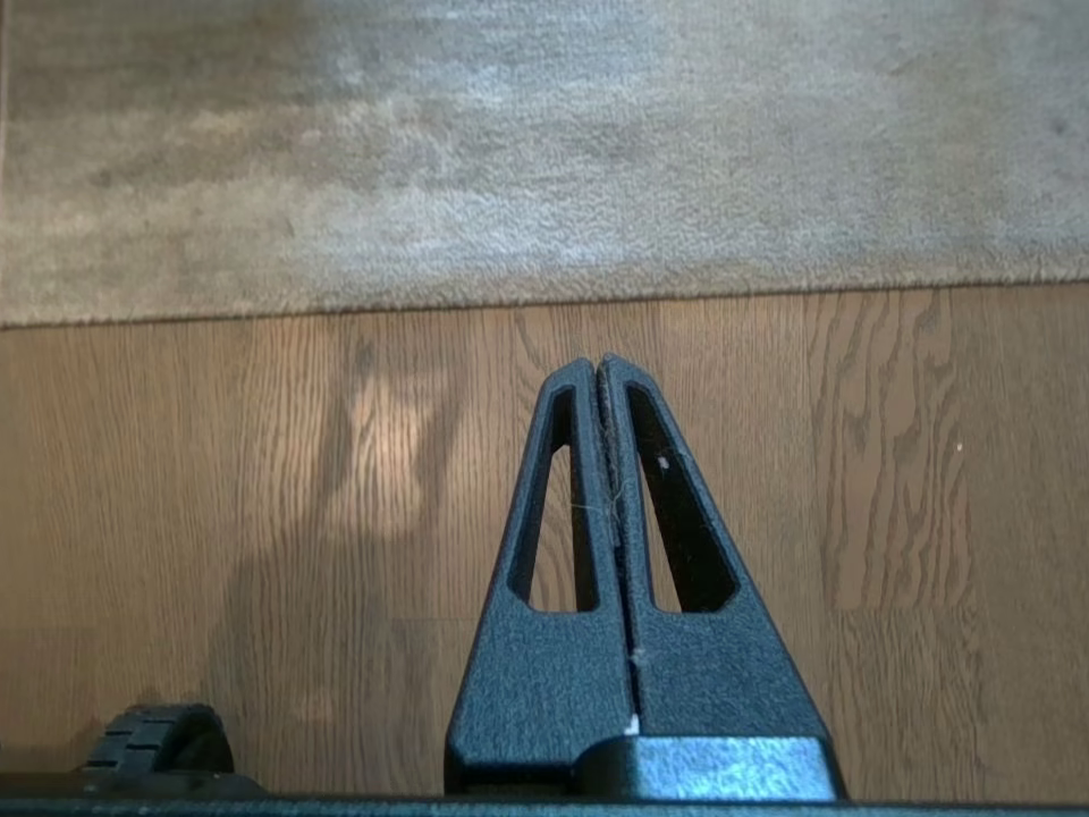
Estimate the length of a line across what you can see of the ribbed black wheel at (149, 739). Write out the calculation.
True size ≈ 9.3 cm
Edge pixels: (101, 740), (225, 738)
Size in the image = √((225 - 101)² + (740 - 738)²) = 124 px
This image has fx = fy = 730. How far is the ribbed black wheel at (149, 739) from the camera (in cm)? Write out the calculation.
Depth = focal length × true size / size in the image = 730 × 9.3 / 124 = 54.8 cm
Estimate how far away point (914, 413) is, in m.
0.620
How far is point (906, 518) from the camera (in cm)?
61.0
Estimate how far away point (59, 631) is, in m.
0.646
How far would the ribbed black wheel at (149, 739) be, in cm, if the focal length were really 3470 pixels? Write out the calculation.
Depth = focal length × true size / size in the image = 3470 × 9.3 / 124 = 260.3 cm
